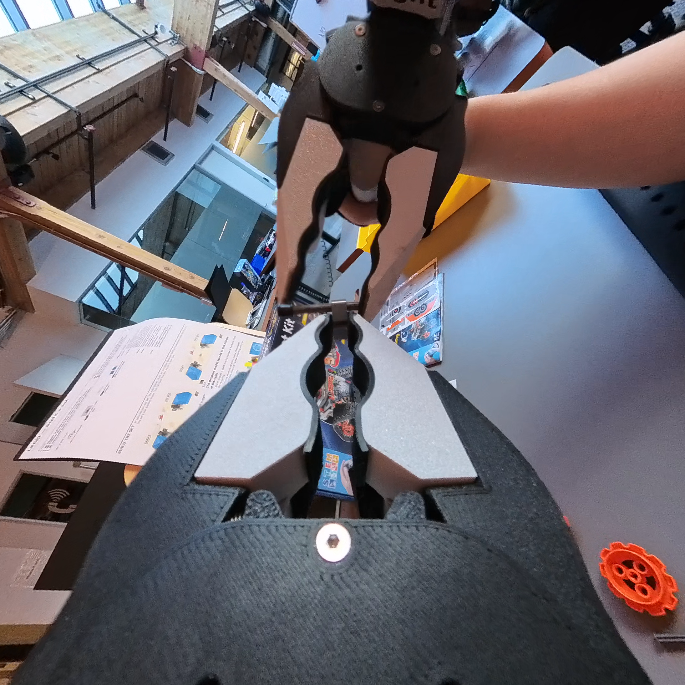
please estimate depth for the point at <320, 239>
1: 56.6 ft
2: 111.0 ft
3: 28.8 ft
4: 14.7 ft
4: 14.7 ft
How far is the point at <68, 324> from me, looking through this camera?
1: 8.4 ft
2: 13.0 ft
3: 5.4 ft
2: 13.0 ft
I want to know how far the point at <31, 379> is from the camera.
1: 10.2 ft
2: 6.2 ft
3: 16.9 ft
1: 10.2 ft
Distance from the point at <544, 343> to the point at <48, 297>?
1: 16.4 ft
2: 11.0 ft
1: 16.4 ft
